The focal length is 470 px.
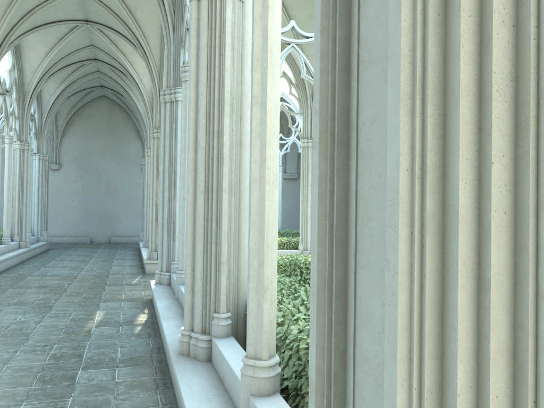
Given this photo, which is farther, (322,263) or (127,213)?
(127,213)

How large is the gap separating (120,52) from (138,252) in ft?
26.0

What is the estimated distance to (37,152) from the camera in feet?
64.5

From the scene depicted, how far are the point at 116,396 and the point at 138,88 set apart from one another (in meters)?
15.2

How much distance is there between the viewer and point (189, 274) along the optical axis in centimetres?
457

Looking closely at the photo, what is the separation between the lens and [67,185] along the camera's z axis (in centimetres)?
2450

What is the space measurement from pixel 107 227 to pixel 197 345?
72.6 ft

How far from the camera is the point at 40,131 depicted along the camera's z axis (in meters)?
19.7

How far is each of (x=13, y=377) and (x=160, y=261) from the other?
4.22 meters

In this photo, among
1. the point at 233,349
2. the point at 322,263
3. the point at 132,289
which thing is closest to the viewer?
the point at 322,263

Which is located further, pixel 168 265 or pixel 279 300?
pixel 168 265

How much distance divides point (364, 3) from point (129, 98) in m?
21.2

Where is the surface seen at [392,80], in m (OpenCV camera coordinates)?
(0.24, -0.24, 0.93)

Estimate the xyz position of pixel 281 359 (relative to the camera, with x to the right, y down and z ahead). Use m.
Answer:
(0.07, 1.20, 3.64)

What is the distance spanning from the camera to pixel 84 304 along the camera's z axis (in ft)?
28.4

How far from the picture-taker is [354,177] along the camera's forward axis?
1248mm

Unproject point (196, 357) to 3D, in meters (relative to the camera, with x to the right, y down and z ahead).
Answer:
(-0.71, 1.45, 4.44)

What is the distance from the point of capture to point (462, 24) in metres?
0.85

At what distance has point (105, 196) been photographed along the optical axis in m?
25.0

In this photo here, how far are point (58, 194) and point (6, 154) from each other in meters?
9.76

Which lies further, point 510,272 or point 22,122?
point 22,122

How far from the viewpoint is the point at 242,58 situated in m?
4.66

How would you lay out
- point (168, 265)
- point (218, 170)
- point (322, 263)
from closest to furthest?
point (322, 263), point (218, 170), point (168, 265)
